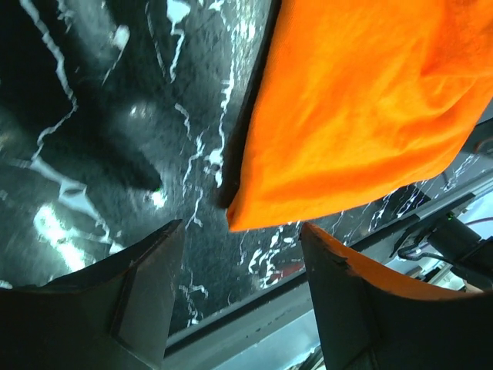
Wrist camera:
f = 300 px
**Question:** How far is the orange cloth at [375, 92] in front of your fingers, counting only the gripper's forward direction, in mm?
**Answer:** 65 mm

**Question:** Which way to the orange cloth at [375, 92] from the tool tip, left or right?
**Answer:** right

